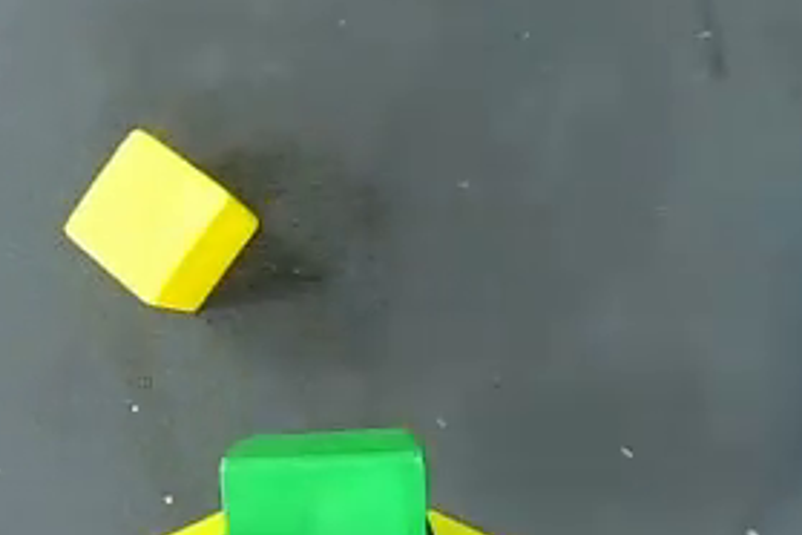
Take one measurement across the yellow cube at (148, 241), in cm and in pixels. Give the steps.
True size ≈ 2.9 cm
Edge pixels: (120, 280), (200, 171)
Size in the image = √((200 − 120)² + (280 − 171)²) = 135 px
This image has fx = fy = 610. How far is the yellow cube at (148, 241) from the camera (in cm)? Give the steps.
Distance = focal length × true size / size in the image = 610 × 2.9 / 135 = 13.1 cm
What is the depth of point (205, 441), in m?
0.152
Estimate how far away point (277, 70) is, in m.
0.158
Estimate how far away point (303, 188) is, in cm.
15.5
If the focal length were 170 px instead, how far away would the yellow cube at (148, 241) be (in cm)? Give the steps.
Distance = focal length × true size / size in the image = 170 × 2.9 / 135 = 3.7 cm
